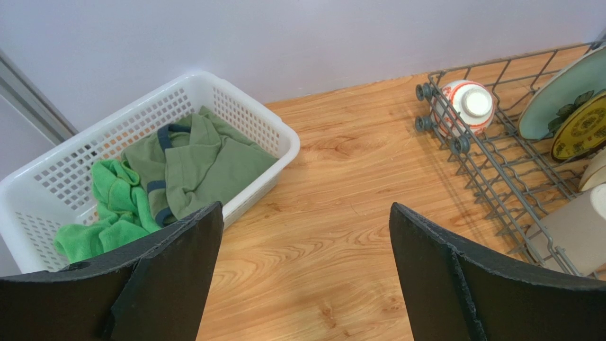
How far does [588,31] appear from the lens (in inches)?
28.12

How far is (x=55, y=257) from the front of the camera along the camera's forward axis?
37.6 cm

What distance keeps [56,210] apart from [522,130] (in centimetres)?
76.7

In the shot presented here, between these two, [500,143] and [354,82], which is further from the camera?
[354,82]

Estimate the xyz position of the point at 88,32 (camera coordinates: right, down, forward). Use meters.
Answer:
(-0.320, -0.205, 0.443)

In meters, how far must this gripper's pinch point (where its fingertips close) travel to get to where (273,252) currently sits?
0.33

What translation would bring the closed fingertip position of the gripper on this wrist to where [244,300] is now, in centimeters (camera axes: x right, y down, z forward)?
(-8.5, 15.4, 26.9)

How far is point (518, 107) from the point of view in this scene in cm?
61.5

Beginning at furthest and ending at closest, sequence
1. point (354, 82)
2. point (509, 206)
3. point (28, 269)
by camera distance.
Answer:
point (354, 82), point (509, 206), point (28, 269)

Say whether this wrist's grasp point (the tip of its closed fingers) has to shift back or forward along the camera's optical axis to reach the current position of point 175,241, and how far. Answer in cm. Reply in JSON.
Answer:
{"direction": "back", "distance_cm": 5.4}

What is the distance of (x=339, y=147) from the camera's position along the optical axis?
56.5 cm

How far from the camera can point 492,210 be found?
48.7cm

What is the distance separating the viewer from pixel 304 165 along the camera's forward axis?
0.54 metres

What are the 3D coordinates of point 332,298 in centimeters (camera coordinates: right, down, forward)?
(3.4, 17.0, 41.9)

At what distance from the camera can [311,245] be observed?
460 mm

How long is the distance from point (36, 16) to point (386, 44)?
21.69 inches

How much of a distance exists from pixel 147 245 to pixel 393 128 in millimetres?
552

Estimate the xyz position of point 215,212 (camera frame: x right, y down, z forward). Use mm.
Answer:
(-40, 17, 135)

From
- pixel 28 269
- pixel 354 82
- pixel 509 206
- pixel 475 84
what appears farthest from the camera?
pixel 354 82

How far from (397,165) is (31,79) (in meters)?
0.60

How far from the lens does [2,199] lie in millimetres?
389

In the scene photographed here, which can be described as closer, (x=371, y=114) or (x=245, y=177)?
(x=245, y=177)

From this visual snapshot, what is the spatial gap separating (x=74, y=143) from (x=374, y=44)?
20.87 inches

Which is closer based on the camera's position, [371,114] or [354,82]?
[371,114]

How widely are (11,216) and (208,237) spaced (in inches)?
16.33

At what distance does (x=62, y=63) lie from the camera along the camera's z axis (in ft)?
1.53

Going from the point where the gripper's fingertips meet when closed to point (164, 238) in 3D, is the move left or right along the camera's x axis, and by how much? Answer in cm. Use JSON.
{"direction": "left", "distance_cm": 4.4}
